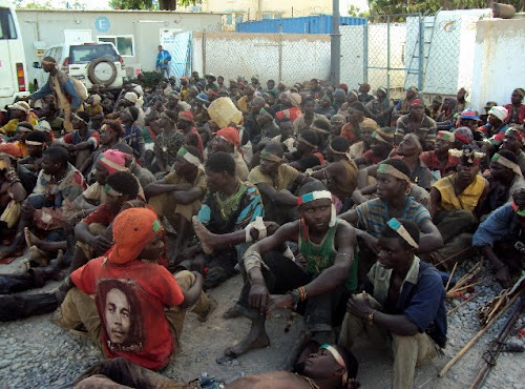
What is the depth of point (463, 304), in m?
4.594
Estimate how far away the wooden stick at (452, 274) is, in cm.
493.0
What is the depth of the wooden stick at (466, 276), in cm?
497.7
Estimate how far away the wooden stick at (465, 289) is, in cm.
468.8
